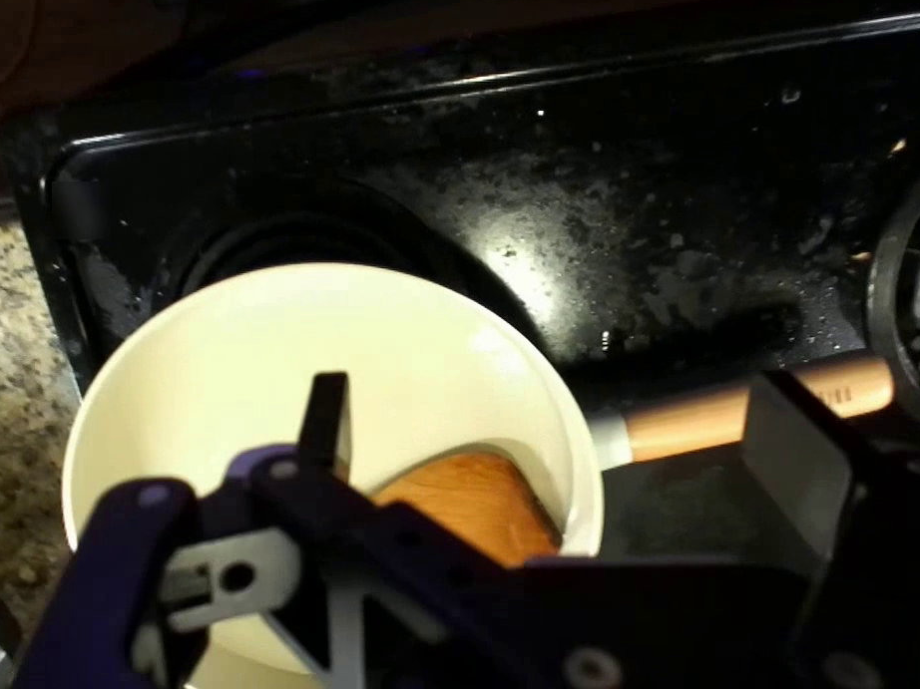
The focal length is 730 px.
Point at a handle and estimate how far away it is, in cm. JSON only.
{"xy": [689, 423], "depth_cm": 38.6}
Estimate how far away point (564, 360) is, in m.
0.44
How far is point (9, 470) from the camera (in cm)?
52.0
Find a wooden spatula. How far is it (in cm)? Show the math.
Location: (467, 488)
Opposite edges: (416, 468), (558, 538)
Size in the image = sqrt((558 - 416)^2 + (538 - 468)^2) = 158 px
True size: about 9.4 cm
Depth = focal length * true size / size in the image = 730 * 9.4 / 158 = 43.4 cm
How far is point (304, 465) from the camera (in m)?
0.12
